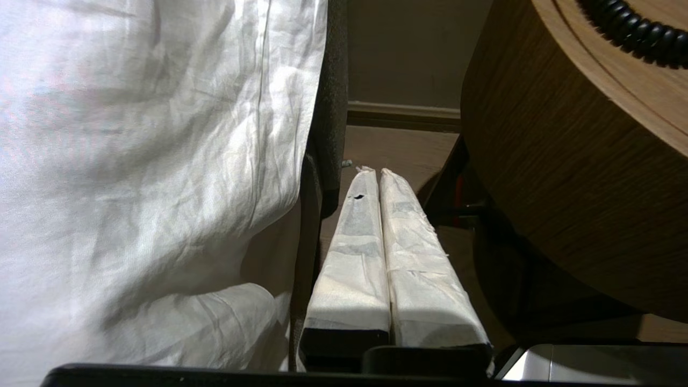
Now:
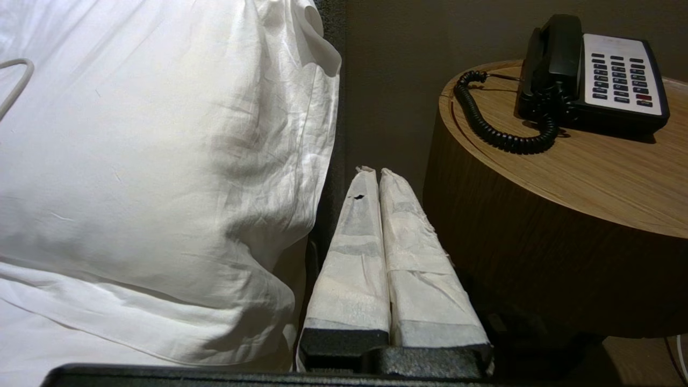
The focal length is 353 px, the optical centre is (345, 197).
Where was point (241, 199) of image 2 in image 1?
[137, 222]
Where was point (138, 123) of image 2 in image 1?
out of view
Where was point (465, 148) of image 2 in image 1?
[572, 60]
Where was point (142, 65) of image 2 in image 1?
out of view
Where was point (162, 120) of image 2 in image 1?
out of view
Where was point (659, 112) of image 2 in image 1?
out of view
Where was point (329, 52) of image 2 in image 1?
out of view
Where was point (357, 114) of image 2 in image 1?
out of view
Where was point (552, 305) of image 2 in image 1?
[645, 297]
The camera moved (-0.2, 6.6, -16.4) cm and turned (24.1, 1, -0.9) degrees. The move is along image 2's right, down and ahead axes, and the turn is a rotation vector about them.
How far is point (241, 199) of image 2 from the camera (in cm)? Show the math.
Same point in image 1: (137, 222)
Lens distortion: small
With the camera's turn undone = (137, 222) rotated by (-24.1, -1, 0.9) degrees = (99, 383)
Shift in y = 383 - 199 = 184 px
Pixels from centre = 383 - 197 = 186 px
Depth = (focal length * move down - pixels from centre * move ahead) / shift = (353 * 6.6 - 186 * (-16.4)) / 184 = (2329.8 - (-3050.4)) / 184 = 5380.2 / 184 = 29.2 cm
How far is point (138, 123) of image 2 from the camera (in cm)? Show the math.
Same point in image 1: out of view, so can't triangulate
Estimated depth: about 27.4 cm
